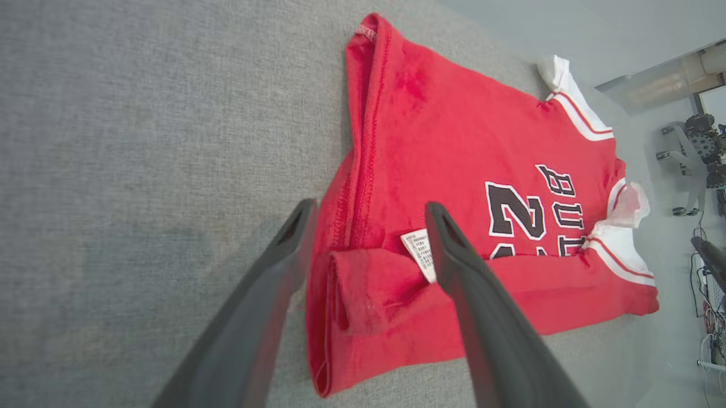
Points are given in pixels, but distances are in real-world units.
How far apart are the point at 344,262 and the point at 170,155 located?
9.1 cm

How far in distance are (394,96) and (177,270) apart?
5.95 inches

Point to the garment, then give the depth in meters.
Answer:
(465,169), 0.207 meters

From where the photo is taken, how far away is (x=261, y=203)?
0.443 ft

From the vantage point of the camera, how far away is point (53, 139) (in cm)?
10.1

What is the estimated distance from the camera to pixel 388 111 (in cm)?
17.2

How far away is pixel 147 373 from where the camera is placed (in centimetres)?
10.6

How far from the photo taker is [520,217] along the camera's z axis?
22.8cm

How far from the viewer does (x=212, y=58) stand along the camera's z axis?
0.135 metres

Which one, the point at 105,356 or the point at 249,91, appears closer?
the point at 105,356

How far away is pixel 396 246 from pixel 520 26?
79.2 cm

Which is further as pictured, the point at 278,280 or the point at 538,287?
the point at 538,287

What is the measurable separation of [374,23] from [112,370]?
211 mm

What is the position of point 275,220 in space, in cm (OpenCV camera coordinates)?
(-4.3, 1.2, 13.7)

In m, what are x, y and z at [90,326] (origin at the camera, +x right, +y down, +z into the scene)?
(-0.102, 0.049, 0.099)

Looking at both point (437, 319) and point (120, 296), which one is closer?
point (120, 296)

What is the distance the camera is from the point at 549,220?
249 mm

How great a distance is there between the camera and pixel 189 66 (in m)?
0.130
